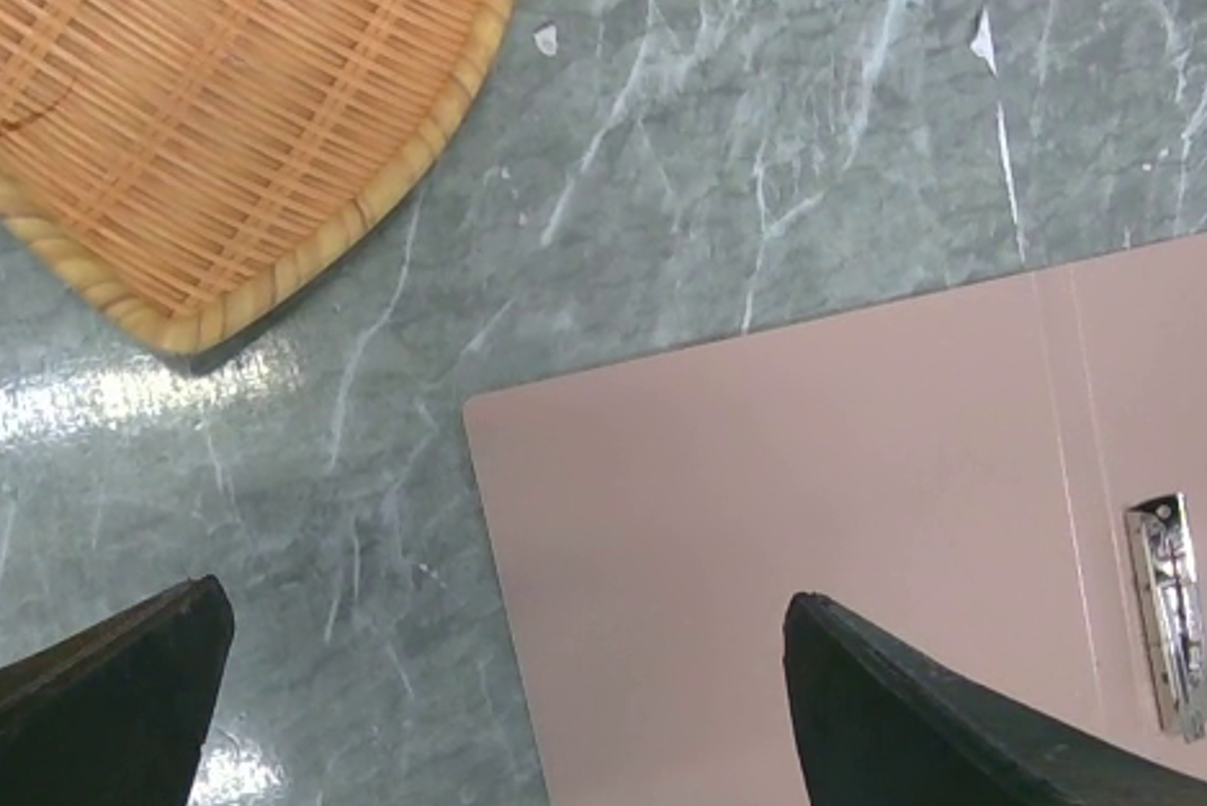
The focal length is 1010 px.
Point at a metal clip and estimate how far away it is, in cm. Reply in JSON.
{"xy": [1156, 526], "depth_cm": 41.8}
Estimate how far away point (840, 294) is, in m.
0.372
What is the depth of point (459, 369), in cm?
33.5
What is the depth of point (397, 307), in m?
0.328
